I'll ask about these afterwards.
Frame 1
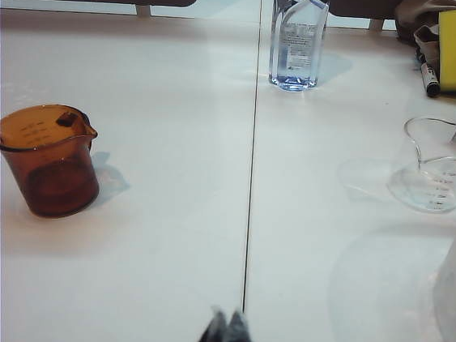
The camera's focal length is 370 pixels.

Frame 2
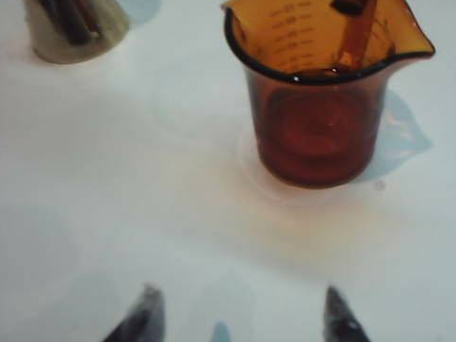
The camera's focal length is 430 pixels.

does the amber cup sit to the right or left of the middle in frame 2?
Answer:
right
